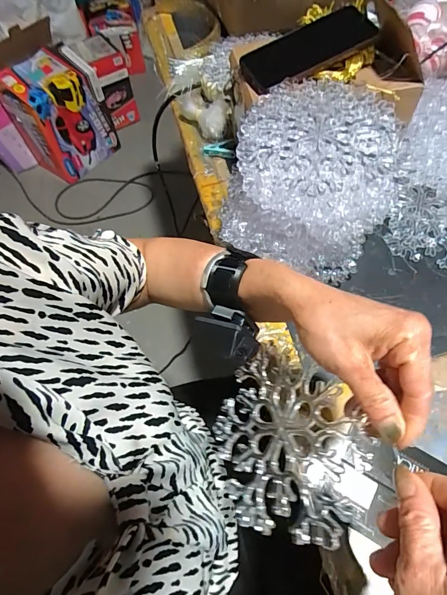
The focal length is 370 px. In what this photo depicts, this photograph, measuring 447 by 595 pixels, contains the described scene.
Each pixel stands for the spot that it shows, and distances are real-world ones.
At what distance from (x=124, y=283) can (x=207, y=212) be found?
246 mm

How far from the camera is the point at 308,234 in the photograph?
39.7 centimetres

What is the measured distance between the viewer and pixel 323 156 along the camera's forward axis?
371mm

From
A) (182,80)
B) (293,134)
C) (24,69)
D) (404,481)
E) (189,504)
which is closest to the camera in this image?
(404,481)

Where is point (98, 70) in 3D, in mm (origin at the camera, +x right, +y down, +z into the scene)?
(-533, -972, 1611)

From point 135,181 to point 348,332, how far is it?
1596 millimetres

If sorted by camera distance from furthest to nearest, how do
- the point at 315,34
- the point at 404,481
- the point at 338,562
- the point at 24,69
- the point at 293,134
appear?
the point at 24,69 > the point at 315,34 > the point at 293,134 > the point at 338,562 > the point at 404,481

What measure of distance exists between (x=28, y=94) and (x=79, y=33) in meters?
0.55

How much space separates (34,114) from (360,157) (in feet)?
4.77

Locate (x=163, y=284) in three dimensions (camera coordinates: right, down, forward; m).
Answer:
(-0.060, -0.012, 0.370)

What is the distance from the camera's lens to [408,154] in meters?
0.54

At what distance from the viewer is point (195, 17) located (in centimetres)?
83.4

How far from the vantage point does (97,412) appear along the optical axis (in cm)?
25.3

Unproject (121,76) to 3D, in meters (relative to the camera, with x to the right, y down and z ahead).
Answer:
(-0.451, -0.974, 1.658)

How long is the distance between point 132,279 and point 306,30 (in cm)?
41.0

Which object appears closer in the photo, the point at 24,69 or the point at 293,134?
the point at 293,134

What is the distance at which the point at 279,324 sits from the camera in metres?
0.44

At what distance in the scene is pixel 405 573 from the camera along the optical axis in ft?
0.56

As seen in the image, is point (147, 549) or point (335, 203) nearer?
point (147, 549)

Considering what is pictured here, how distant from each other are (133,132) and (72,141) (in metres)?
0.43

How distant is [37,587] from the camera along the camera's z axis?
0.18m

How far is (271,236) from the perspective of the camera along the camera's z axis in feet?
1.37

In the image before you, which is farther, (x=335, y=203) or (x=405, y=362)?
(x=335, y=203)
